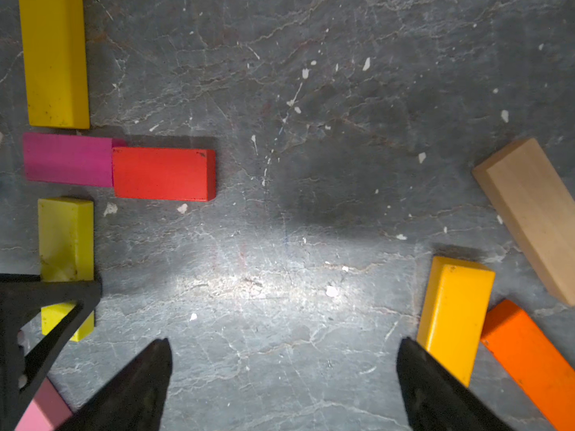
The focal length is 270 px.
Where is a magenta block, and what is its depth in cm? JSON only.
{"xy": [61, 157], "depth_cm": 16.4}
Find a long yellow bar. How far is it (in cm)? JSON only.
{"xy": [460, 282], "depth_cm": 15.5}
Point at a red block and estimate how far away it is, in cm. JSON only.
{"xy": [153, 172], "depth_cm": 16.1}
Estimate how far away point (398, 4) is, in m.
0.153
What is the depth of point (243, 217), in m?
0.175
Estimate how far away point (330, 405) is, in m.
0.186
